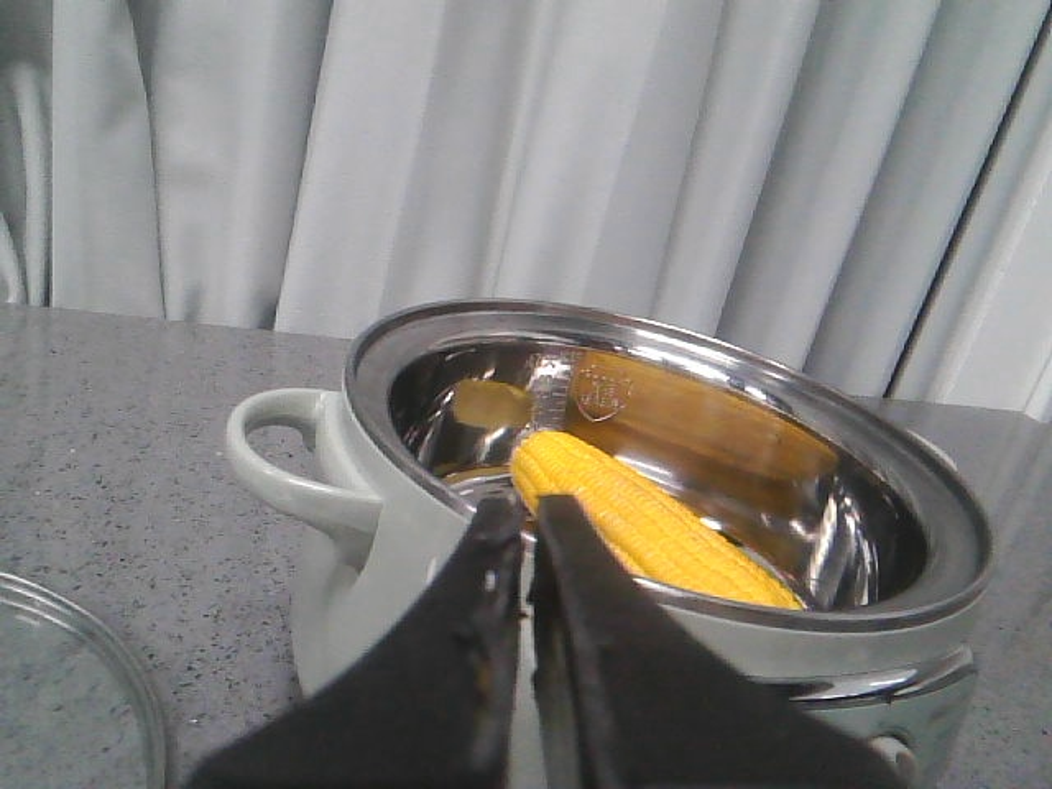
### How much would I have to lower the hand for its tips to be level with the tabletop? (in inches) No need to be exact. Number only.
7

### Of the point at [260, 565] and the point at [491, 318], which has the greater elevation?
point at [491, 318]

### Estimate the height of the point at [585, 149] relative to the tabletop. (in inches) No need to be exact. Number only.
8

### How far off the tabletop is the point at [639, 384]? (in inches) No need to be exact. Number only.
5

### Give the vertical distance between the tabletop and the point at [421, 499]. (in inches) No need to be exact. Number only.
5

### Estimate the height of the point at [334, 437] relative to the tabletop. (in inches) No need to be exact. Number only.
5

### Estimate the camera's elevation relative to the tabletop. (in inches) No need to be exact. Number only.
10

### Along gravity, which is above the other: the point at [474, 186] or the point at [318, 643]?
point at [474, 186]

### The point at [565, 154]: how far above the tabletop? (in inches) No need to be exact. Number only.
7

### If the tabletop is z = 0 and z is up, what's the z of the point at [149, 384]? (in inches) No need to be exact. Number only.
0

